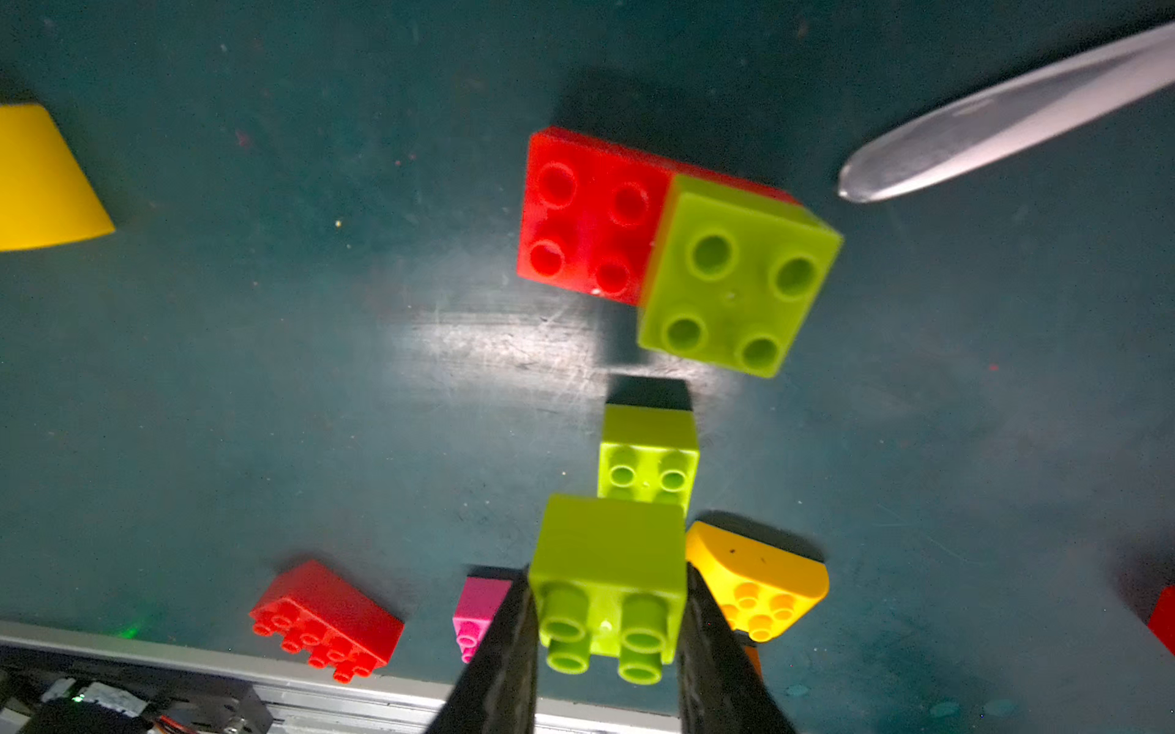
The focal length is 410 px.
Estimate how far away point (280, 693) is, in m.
0.288
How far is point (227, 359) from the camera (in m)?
0.147
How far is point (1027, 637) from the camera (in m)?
0.195
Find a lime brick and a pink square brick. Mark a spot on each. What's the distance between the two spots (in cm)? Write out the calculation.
Lime brick: at (744, 253), depth: about 7.6 cm
Pink square brick: at (483, 592), depth: about 19.6 cm
Offset in the image plane: about 14.6 cm
Depth offset = 19.6 - 7.6 = 12.0 cm
Total distance = sqrt(offset in the image plane^2 + depth offset^2) = sqrt(14.6^2 + 12.0^2) = 18.9 cm
